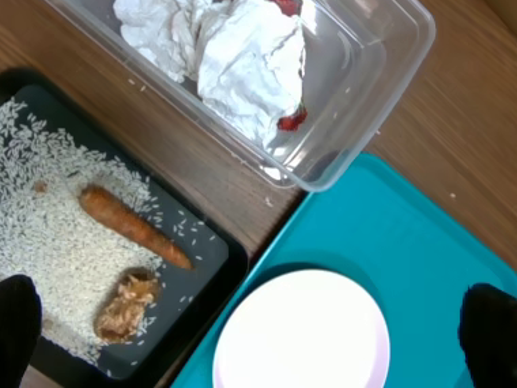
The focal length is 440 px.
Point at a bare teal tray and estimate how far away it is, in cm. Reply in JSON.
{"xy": [369, 232], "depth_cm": 47.5}
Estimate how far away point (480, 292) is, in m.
0.089
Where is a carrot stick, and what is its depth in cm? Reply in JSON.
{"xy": [104, 206], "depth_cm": 38.4}
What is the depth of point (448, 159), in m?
0.501
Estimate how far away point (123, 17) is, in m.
0.393
